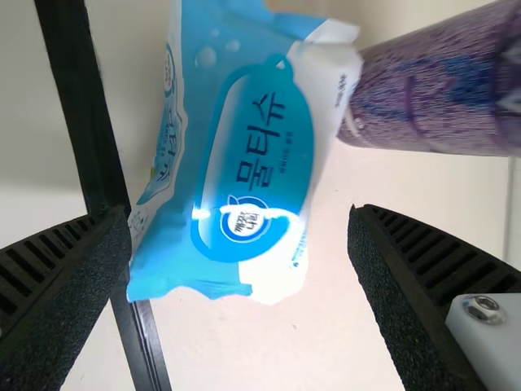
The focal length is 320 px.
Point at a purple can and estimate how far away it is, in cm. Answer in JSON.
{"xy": [448, 90], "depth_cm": 11.5}
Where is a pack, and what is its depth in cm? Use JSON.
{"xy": [261, 162], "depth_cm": 11.9}
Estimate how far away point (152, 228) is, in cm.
12.3
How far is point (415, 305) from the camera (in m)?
0.07
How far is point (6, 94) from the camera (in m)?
0.13
